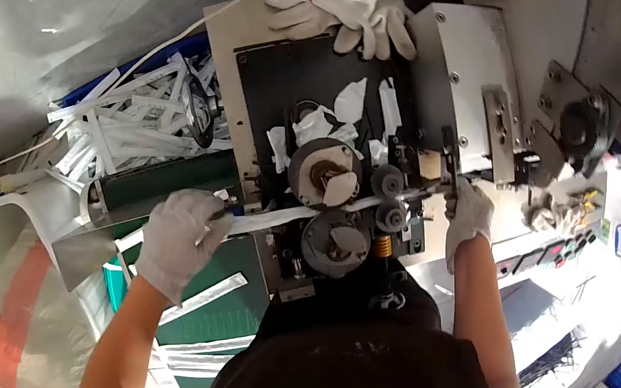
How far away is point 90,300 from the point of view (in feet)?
2.356

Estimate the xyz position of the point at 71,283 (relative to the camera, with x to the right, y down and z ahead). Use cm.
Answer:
(-42.3, 15.4, 44.3)

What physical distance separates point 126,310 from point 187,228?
0.383 feet

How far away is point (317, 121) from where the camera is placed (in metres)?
0.466

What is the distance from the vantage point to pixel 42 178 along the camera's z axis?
27.53 inches

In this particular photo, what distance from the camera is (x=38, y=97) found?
0.651m

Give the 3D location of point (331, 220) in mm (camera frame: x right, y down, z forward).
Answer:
(26, 34, 412)

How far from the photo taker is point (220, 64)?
1.490 feet

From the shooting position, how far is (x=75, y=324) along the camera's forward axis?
56.3cm

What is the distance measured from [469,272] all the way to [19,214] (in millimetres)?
1222

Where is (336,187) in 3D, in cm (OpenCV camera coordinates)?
(3.1, -0.8, 37.5)

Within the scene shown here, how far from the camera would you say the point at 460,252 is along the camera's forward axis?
374mm

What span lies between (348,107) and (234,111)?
171 mm

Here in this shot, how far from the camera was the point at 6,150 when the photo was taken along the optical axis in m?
0.955

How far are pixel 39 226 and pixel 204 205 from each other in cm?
58.0

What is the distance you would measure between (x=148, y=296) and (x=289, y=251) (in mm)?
220

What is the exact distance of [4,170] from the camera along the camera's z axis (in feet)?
2.994
